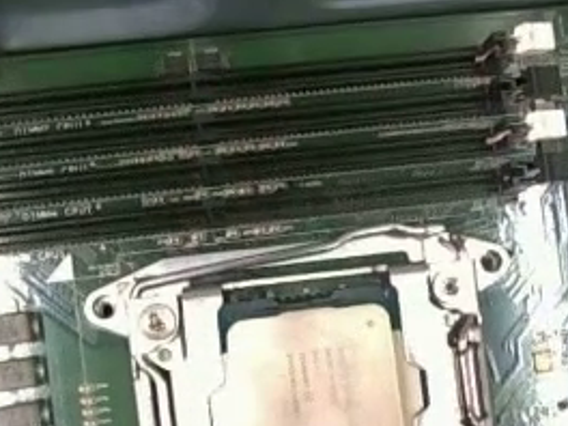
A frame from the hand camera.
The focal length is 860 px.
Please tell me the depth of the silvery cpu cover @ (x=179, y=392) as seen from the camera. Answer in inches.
7.7
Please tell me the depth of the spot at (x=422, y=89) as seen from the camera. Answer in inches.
8.4
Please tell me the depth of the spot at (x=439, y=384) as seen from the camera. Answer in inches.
7.8
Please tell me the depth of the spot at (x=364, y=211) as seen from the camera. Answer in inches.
8.2
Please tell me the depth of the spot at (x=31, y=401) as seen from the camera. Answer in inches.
7.6
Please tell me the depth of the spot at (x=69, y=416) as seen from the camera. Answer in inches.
7.8
